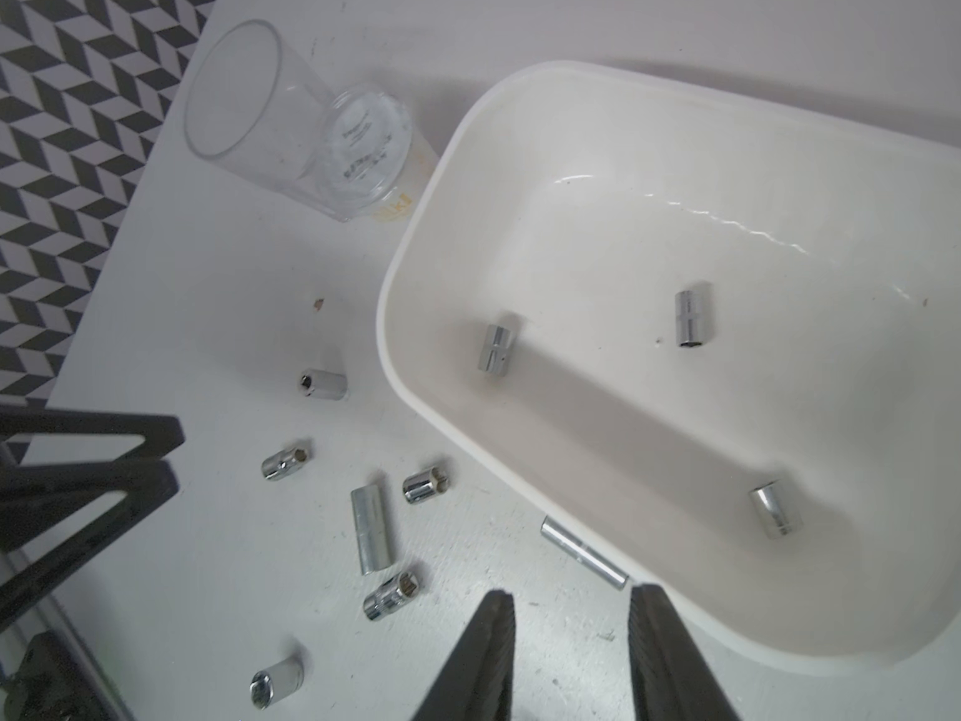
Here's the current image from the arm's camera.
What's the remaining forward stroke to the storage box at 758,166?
Roughly 12.7 cm.

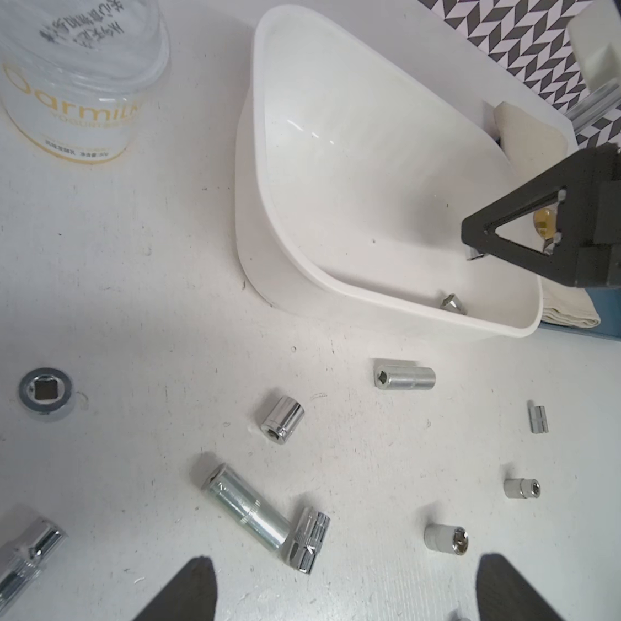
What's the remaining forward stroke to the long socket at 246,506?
Roughly 6.7 cm.

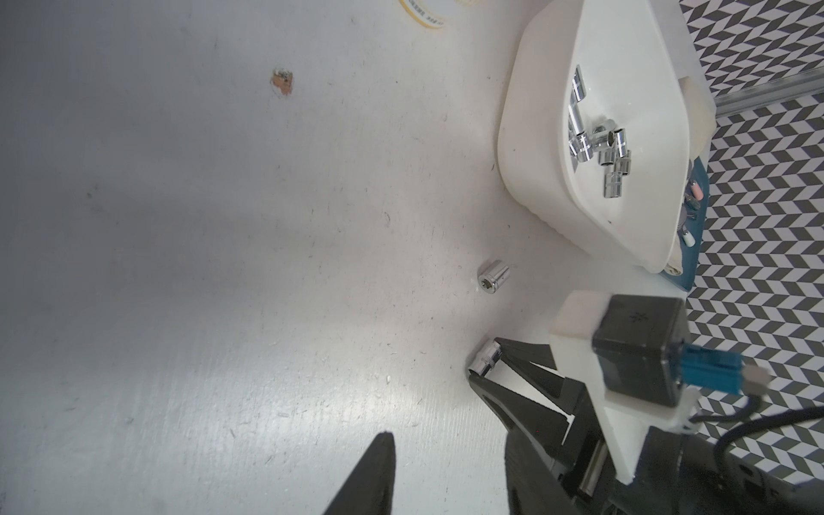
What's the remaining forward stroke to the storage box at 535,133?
Roughly 14.4 cm.

